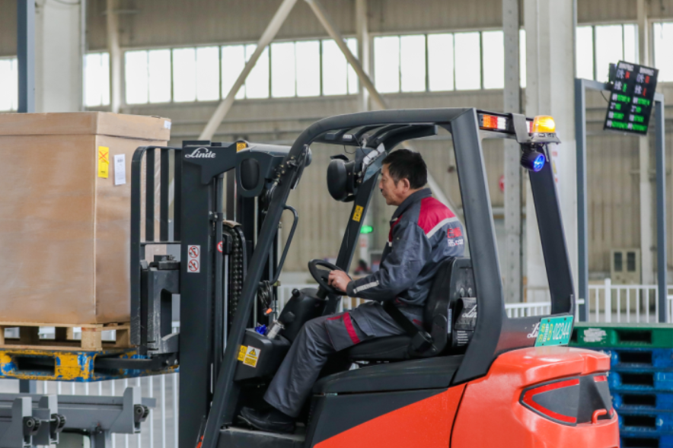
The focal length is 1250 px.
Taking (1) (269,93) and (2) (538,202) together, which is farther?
(1) (269,93)

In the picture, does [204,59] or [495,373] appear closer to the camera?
[495,373]

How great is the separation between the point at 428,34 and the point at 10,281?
25.3 m

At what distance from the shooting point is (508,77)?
15.2m

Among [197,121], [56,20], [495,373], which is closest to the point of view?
[495,373]

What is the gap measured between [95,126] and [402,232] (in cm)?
169

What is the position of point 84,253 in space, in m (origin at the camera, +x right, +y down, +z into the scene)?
(-1.23, 0.14, 6.02)

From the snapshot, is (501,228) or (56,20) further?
(501,228)

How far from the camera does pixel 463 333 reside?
210 inches

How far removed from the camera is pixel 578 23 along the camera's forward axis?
3074 cm

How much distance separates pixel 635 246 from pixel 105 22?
14.6 metres

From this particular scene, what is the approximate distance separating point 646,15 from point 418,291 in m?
25.6

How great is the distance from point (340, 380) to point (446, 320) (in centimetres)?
54

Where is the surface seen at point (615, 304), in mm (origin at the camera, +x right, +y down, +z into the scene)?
(6836, 1986, 31137)

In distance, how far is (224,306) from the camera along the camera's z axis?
5.90m

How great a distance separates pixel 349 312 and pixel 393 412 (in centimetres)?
51

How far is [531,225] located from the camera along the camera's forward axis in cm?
1549

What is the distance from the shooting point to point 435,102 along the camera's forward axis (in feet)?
99.7

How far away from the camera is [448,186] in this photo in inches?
1220

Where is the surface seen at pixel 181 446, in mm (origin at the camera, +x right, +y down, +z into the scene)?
(-735, 1059, 5881)

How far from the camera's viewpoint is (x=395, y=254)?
531cm

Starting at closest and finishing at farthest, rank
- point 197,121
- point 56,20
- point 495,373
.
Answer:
point 495,373
point 56,20
point 197,121

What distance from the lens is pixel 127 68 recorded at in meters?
32.7
